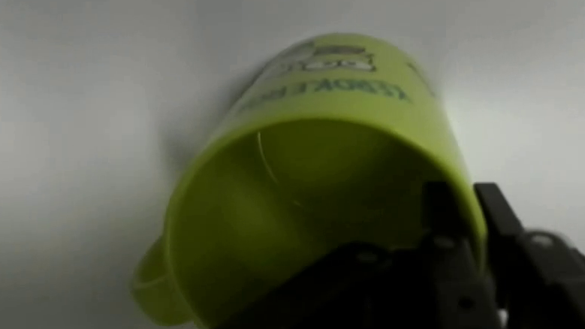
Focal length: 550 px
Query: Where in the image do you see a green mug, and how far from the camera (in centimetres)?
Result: (309, 167), 21.3 cm
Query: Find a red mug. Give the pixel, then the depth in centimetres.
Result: not in view
